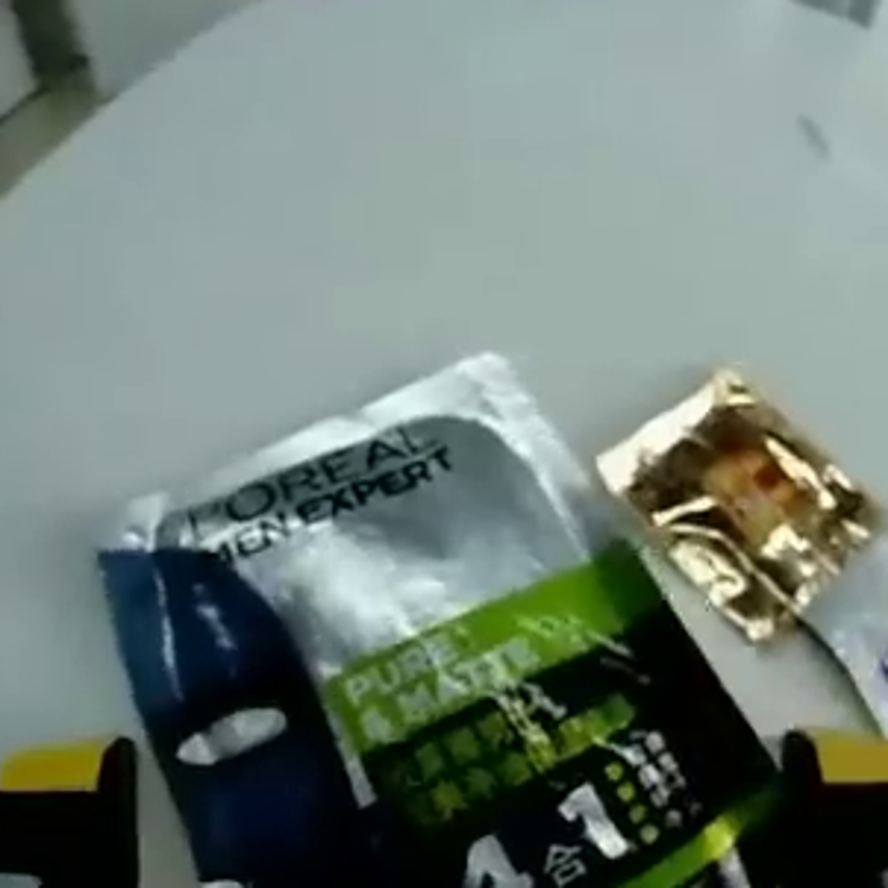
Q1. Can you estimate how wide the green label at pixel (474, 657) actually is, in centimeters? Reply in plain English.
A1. It's about 1.9 cm across.

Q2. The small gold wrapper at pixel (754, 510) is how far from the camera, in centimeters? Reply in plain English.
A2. 14.4 cm, roughly.

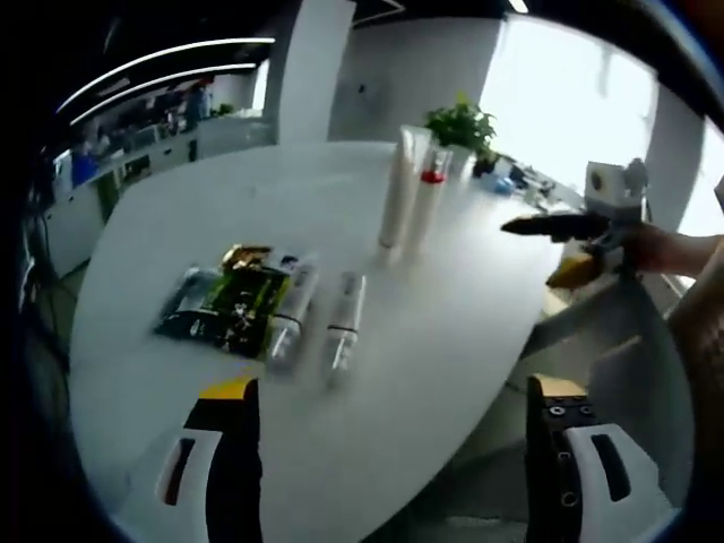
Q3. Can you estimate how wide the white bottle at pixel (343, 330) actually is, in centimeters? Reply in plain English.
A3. It's about 2.6 cm across.

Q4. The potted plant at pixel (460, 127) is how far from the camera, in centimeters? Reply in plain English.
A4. 84.7 cm, roughly.

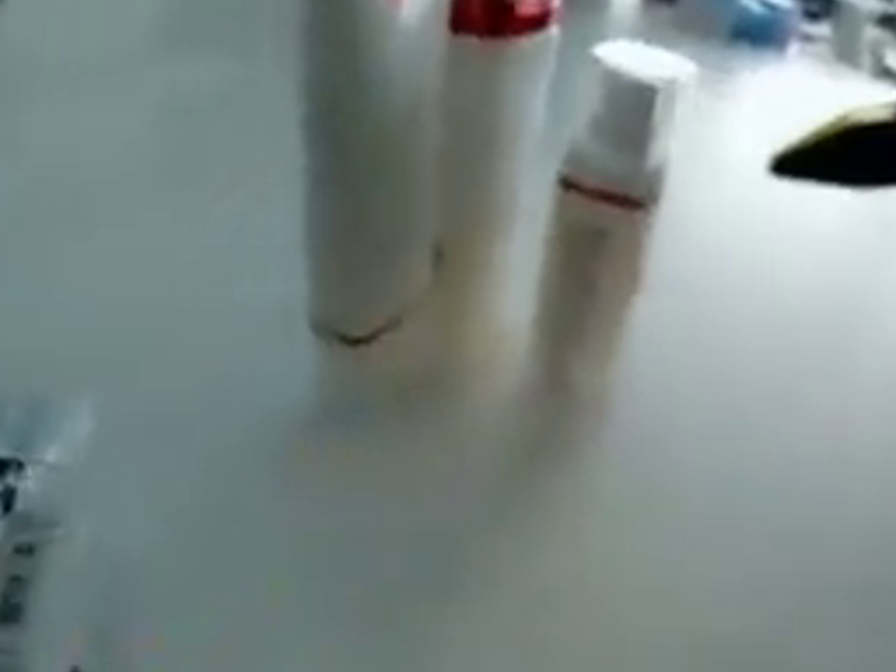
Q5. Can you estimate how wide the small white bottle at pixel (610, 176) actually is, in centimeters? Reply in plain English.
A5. It's about 2.9 cm across.

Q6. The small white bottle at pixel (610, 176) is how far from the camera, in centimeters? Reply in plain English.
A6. 20.4 cm, roughly.

